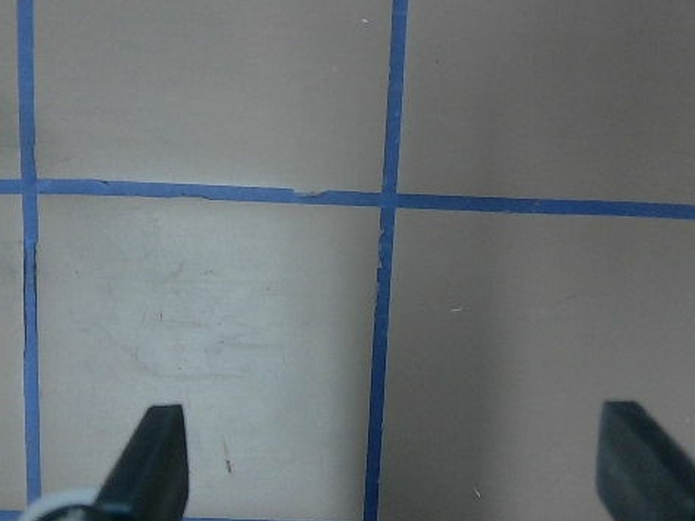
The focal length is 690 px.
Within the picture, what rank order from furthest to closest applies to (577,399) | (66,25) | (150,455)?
(577,399)
(66,25)
(150,455)

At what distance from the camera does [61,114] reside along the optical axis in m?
0.45

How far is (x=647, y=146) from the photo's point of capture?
0.46 m

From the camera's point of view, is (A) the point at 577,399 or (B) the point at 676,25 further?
(A) the point at 577,399

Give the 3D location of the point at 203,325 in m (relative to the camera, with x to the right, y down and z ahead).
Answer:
(-0.098, 0.045, 0.472)

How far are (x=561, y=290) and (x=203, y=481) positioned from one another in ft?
0.93

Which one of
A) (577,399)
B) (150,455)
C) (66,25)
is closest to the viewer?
(150,455)

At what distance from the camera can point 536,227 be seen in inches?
18.32

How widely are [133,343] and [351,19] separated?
0.26 meters

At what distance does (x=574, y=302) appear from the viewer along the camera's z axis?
47.4 cm

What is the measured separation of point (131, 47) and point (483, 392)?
33.1cm

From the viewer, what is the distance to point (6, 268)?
0.46m

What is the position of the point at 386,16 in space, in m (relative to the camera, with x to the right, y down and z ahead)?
(0.025, -0.157, 0.442)

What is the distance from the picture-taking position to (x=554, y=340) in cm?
47.8

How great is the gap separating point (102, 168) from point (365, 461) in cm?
27.1

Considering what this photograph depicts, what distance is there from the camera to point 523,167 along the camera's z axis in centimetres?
45.9

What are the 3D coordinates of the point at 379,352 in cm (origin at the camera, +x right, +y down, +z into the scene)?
(2.2, 6.4, 47.7)

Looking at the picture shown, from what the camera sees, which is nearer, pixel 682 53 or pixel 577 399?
pixel 682 53

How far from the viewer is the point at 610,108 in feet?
1.49

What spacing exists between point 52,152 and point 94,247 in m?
0.07

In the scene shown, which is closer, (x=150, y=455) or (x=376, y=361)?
(x=150, y=455)

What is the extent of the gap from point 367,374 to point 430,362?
1.76 inches

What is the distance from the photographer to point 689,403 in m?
0.49
